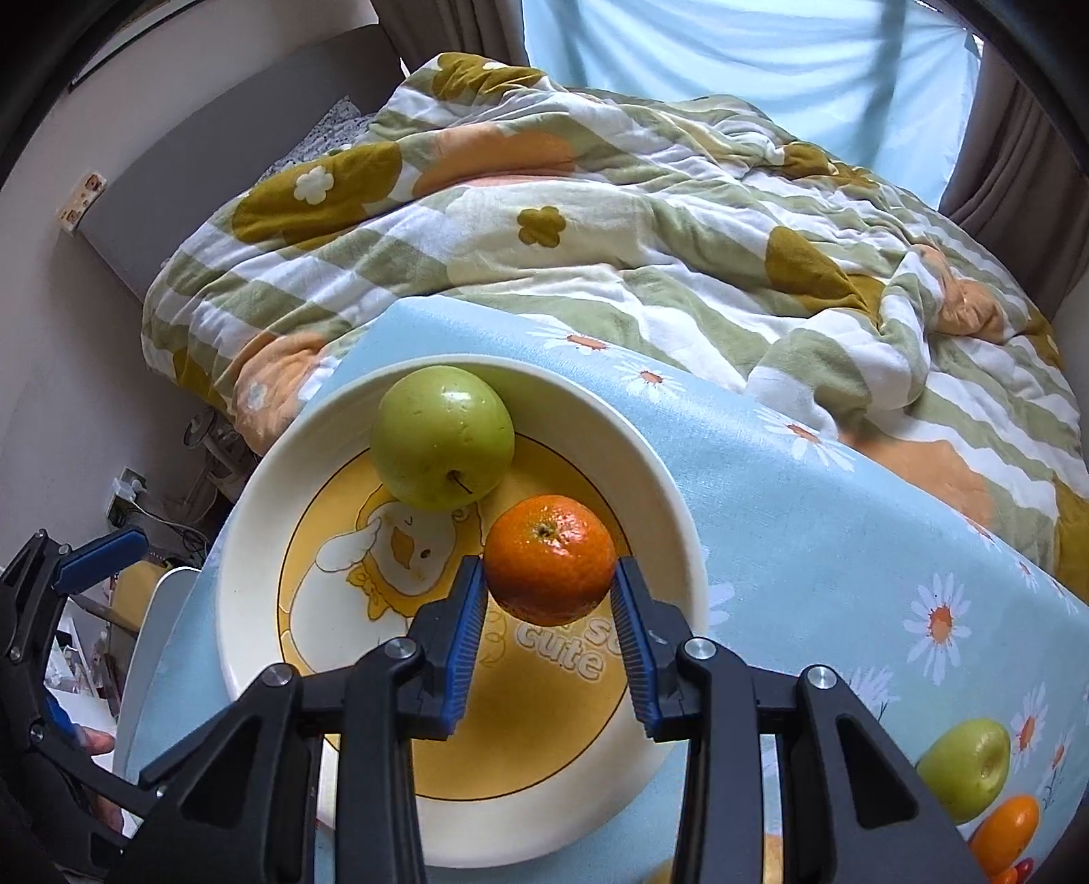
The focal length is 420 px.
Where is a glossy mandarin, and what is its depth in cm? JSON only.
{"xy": [548, 568], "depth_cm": 10.2}
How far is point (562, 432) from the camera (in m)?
0.164
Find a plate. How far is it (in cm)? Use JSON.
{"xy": [671, 490], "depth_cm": 13.3}
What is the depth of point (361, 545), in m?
0.170
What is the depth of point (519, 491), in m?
0.172
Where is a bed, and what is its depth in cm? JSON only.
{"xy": [612, 225], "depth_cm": 47.1}
